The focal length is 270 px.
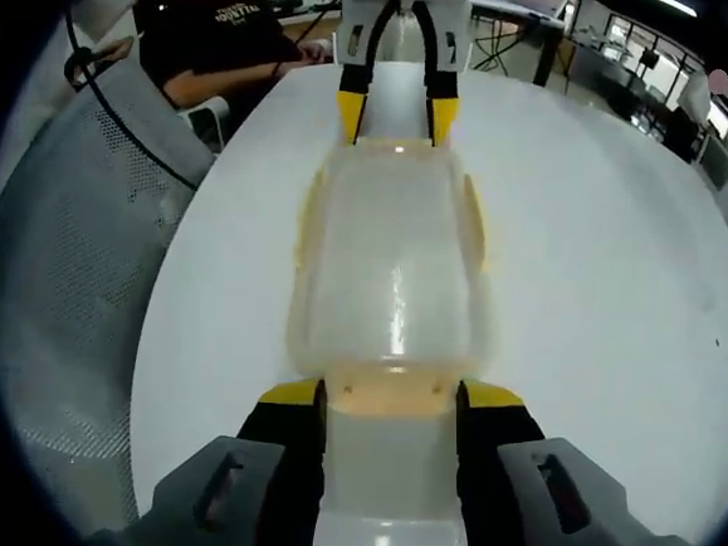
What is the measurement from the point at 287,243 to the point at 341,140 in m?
0.12

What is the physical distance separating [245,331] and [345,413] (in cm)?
7.2

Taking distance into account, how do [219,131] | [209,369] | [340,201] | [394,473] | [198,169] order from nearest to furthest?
[394,473], [209,369], [340,201], [198,169], [219,131]

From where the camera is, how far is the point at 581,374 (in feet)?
0.37

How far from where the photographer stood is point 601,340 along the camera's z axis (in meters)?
0.12

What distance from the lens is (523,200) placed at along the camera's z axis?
0.18 metres

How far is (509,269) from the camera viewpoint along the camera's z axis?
149 millimetres

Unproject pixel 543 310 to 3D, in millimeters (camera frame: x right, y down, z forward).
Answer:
(108, 23, 135)

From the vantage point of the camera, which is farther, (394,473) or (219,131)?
(219,131)

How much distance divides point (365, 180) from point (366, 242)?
0.06 meters

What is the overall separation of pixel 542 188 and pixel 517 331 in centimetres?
13.7

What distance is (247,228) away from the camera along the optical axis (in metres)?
0.18

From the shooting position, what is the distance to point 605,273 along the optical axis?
0.14 m

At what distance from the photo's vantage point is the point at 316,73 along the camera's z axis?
0.33 m

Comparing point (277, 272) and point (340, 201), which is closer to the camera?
point (277, 272)

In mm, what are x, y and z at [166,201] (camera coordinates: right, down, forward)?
(-192, -66, 199)

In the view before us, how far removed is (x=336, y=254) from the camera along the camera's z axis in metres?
0.16

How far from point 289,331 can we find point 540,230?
0.18 meters

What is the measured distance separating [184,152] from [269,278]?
7.09 inches

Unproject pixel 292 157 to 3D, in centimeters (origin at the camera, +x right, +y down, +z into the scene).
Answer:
(-6.4, -10.0, 21.4)

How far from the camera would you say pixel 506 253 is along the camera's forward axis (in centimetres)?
15.5

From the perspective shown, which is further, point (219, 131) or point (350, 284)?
point (219, 131)

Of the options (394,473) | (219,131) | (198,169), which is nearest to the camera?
(394,473)
